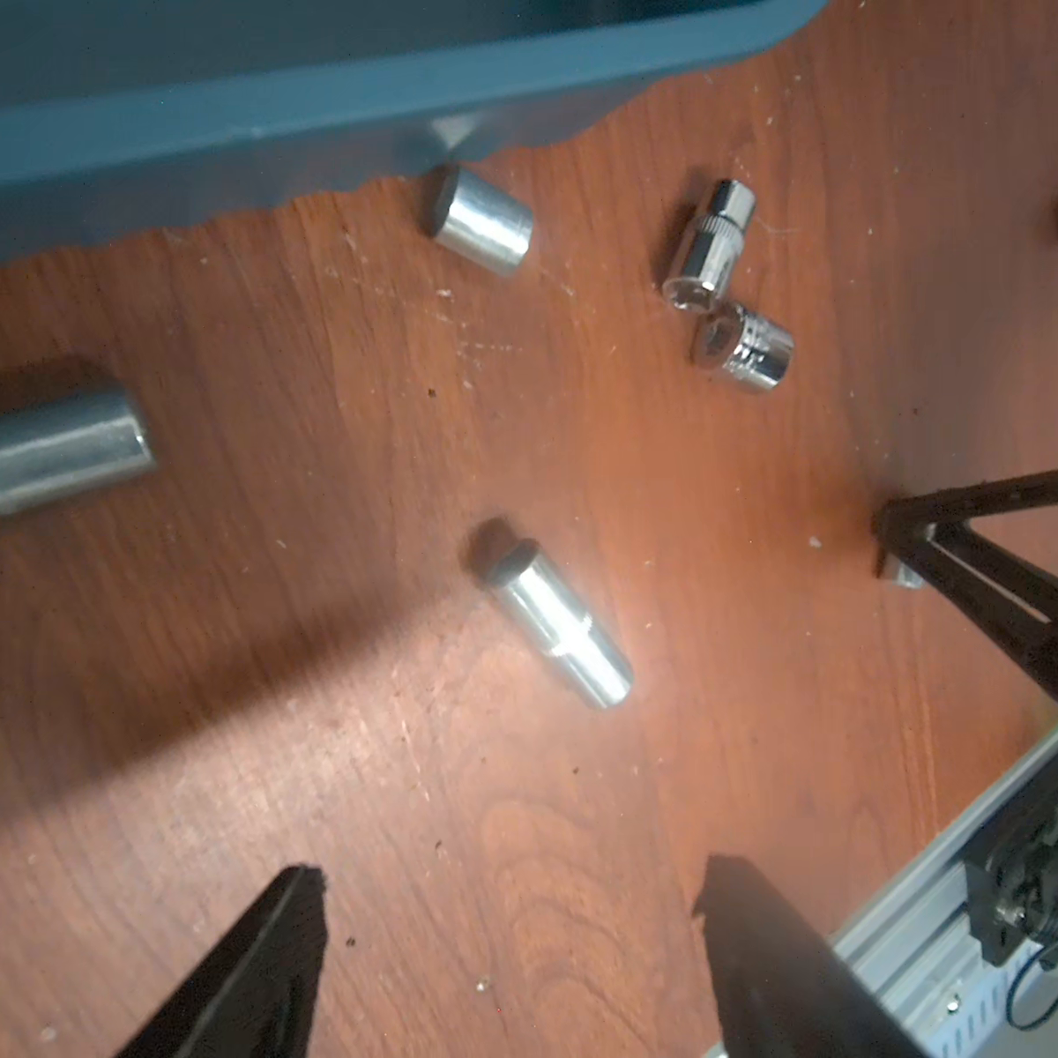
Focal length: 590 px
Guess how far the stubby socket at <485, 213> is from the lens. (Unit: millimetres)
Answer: I'd say 132mm.
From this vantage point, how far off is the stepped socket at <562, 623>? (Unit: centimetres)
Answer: The depth is 15.3cm.
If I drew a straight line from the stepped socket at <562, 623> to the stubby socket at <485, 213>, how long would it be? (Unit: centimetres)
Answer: roughly 9.3cm
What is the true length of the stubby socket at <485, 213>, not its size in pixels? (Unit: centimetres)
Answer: About 2.3cm, I think.
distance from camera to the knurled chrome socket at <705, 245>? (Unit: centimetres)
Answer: Maybe 16.0cm.
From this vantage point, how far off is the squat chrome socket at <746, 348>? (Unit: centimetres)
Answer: Somewhere near 16.6cm.
